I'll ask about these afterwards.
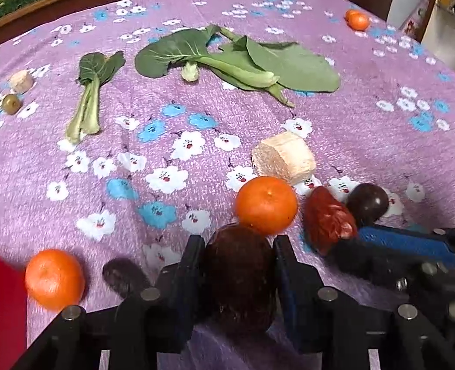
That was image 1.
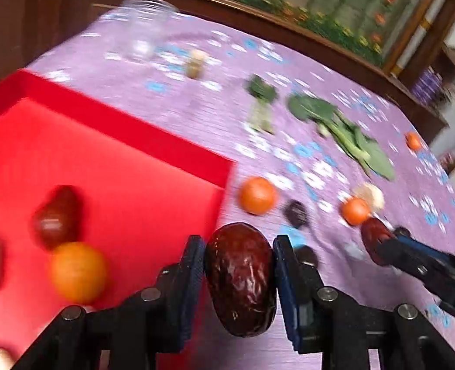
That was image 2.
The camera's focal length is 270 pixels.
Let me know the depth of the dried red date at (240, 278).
approximately 10.3 centimeters
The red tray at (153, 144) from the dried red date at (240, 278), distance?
approximately 15.6 centimeters
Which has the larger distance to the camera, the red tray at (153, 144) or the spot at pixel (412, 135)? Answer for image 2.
the spot at pixel (412, 135)
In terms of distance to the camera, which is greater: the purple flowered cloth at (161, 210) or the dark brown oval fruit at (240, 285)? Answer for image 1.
the purple flowered cloth
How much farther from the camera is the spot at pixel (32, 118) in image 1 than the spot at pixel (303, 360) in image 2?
5.4 centimeters
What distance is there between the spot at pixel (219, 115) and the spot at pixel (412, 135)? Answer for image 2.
approximately 50.1 centimeters
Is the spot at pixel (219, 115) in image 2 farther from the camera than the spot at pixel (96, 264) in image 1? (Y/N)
Y
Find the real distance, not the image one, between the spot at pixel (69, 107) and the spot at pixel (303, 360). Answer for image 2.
approximately 28.5 centimeters
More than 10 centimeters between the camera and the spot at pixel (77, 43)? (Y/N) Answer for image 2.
Y
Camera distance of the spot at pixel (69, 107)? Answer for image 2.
approximately 21.0 centimeters
